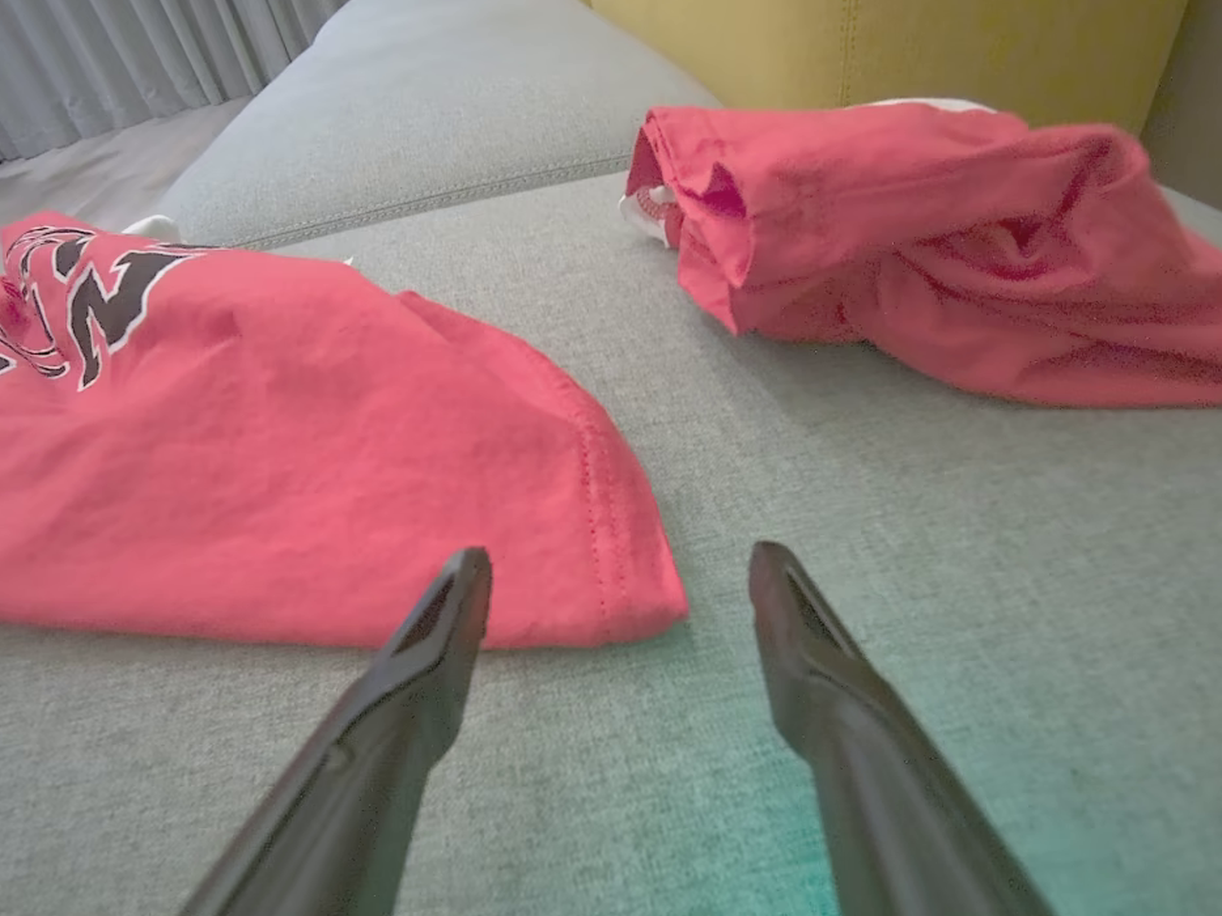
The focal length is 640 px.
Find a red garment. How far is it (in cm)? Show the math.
Location: (949, 238)
Endpoints: (940, 380), (987, 108)
Span in pixels = √((987 - 940)² + (380 - 108)²) = 276 px
Physical span ≈ 6.4 cm
Distance from the camera = focal length · physical span / span in pixels = 640 · 6.4 / 276 = 14.8 cm
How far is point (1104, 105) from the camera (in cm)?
49.0
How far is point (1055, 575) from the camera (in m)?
0.14
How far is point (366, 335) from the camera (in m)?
0.16
